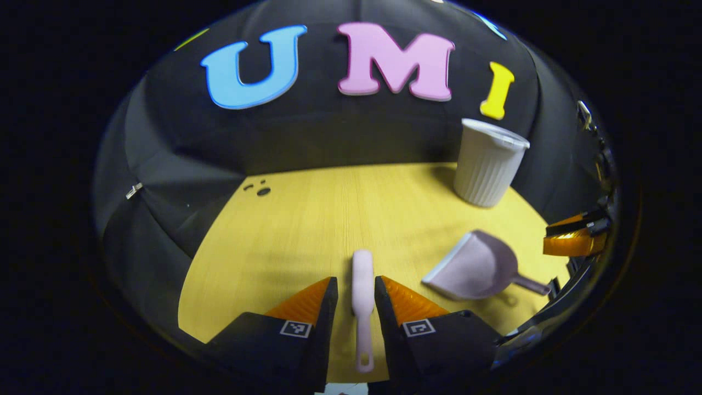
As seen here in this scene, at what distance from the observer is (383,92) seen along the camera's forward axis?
1.329ft

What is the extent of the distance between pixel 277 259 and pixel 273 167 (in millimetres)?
429

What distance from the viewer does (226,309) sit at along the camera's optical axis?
230mm

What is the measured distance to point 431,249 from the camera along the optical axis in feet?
1.165

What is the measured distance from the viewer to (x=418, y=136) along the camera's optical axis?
51.8cm

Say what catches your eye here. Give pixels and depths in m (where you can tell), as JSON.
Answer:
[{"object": "small lilac broom", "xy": [362, 285]}, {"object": "yellow table", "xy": [307, 220], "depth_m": 0.450}, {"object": "dustpan", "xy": [471, 269]}, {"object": "bin", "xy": [488, 164], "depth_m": 0.339}]

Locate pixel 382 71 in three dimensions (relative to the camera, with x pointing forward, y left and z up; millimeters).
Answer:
(342, -84, 390)

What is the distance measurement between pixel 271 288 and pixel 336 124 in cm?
52.8

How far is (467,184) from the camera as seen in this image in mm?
430

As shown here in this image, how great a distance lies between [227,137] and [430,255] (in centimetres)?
74.2

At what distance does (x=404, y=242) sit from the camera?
37.6 centimetres

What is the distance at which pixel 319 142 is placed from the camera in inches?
21.77

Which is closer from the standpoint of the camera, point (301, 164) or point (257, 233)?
point (257, 233)

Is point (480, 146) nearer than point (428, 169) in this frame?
Yes

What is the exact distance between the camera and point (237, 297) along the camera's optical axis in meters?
0.260

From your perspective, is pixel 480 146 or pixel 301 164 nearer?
pixel 480 146

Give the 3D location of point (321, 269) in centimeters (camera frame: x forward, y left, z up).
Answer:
(32.7, 5.9, -15.9)

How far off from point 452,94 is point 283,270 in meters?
0.687
